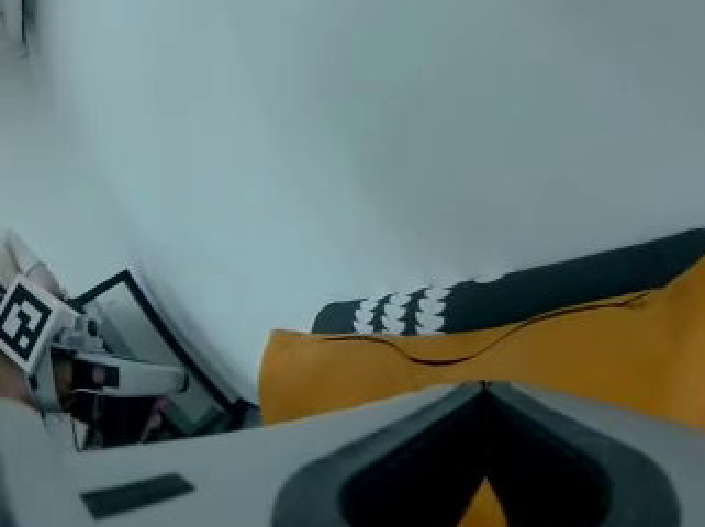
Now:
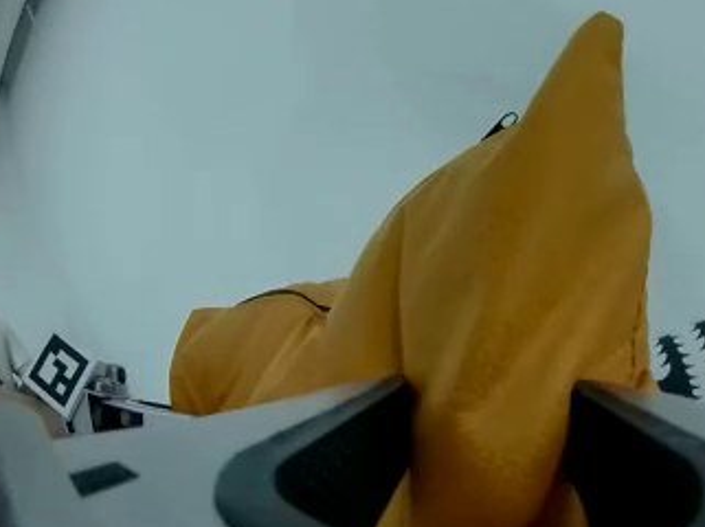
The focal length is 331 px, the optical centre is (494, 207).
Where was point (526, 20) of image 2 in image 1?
out of view
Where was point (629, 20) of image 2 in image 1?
out of view
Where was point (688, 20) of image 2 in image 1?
out of view
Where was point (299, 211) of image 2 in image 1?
out of view
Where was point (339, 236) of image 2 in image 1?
[327, 5]
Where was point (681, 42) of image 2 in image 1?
out of view
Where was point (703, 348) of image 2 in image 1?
out of view
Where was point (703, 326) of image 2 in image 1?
out of view
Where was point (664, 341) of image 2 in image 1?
out of view
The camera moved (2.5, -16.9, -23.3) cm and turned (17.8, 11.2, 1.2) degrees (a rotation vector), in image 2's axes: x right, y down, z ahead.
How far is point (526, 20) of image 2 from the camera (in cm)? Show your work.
Same point in image 1: out of view, so can't triangulate
Depth ≈ 45.5 cm
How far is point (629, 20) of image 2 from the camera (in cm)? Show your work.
Same point in image 1: out of view, so can't triangulate
Depth ≈ 43.4 cm
